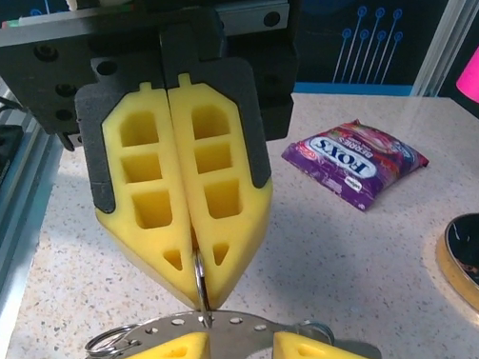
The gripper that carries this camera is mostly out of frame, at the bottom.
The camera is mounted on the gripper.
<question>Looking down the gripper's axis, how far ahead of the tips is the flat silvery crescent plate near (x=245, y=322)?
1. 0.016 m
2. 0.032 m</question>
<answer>1.</answer>
